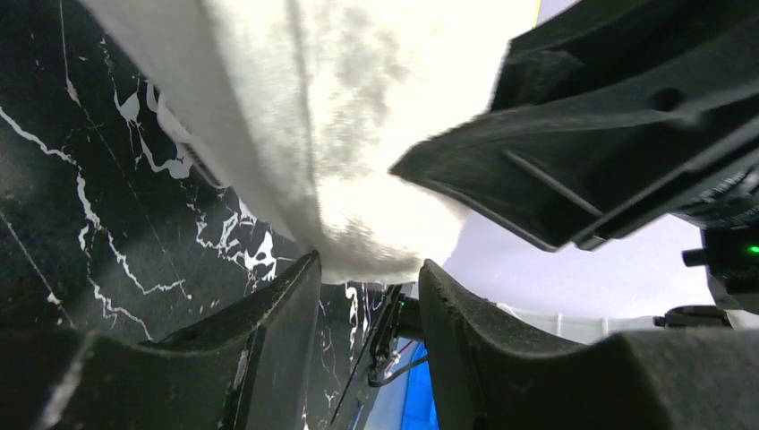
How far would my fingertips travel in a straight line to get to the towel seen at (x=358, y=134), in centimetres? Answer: ~6.9 centimetres
